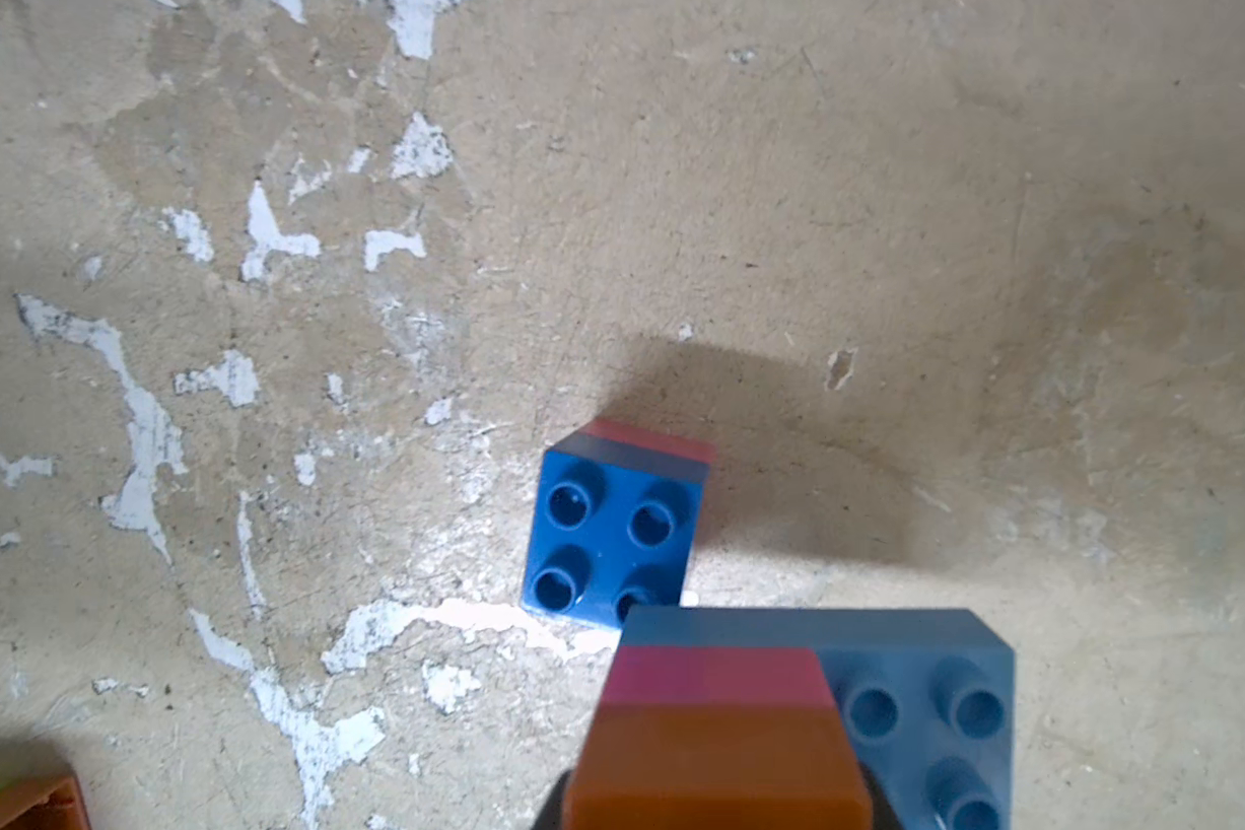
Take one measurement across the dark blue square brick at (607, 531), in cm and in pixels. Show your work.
Physical size ~ 3.1 cm
Endpoints: (535, 516), (690, 549)
Size in the image = sqrt((690 - 535)**2 + (549 - 516)**2) = 158 px
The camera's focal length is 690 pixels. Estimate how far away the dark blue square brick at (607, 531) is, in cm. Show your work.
Distance from the camera = focal length * physical size / size in the image = 690 * 3.1 / 158 = 13.5 cm
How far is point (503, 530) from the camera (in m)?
0.176
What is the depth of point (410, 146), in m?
0.164
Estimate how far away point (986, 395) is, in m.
0.161
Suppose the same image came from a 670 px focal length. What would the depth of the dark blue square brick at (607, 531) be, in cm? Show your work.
Distance from the camera = focal length * physical size / size in the image = 670 * 3.1 / 158 = 13.1 cm
